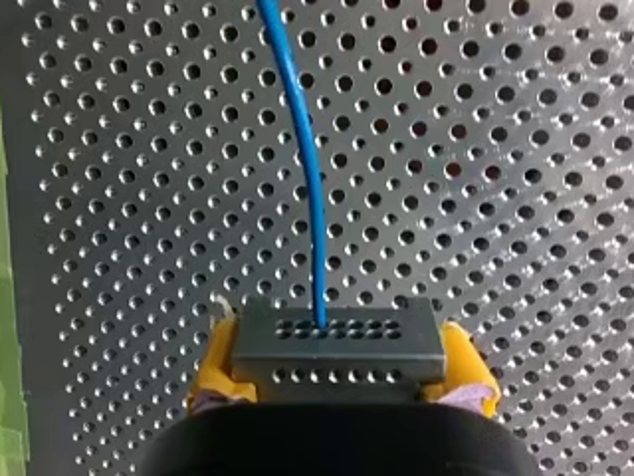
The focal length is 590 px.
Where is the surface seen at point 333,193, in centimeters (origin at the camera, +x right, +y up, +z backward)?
(0.9, 2.5, -33.2)

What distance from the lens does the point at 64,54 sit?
32.4 cm

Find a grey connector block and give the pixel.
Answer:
[339, 340]

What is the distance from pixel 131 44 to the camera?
31.7 cm

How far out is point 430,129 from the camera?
0.309 metres

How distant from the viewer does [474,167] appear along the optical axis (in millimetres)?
312

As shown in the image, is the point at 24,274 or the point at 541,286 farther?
the point at 24,274

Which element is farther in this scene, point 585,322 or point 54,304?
point 54,304

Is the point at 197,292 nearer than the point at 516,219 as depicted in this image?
No

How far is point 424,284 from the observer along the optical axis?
339mm

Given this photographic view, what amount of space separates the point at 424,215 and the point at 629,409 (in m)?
0.170

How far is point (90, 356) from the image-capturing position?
39.0 centimetres

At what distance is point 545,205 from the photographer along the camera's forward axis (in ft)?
1.026

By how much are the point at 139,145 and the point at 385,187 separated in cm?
13.8

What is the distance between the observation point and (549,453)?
1.195 ft

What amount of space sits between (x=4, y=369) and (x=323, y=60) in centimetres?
29.5

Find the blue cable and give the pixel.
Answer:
[306,147]

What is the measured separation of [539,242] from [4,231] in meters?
0.313

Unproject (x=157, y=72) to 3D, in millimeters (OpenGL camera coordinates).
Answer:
(-85, 89, -325)
